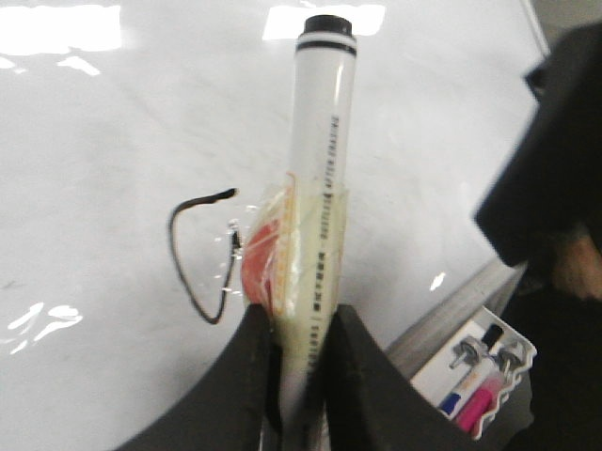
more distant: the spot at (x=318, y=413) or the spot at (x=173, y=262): the spot at (x=173, y=262)
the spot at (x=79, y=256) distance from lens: 0.159 m
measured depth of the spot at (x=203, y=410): 0.070 m
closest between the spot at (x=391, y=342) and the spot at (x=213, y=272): the spot at (x=213, y=272)
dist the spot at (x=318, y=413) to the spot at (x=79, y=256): 0.100 m
